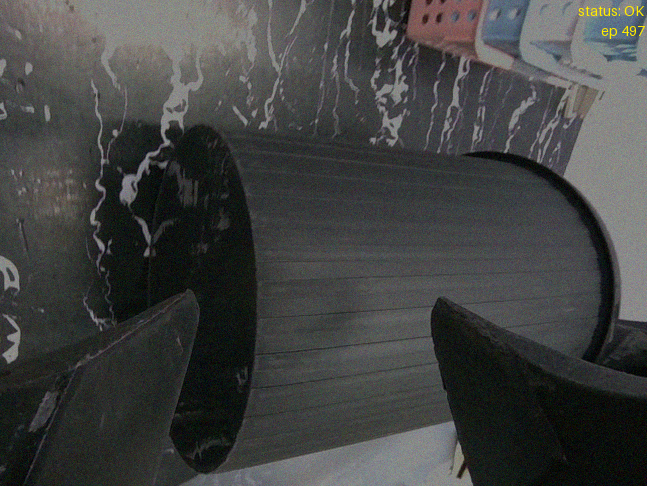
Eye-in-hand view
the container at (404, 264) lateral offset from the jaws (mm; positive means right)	46
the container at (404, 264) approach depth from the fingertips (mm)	41
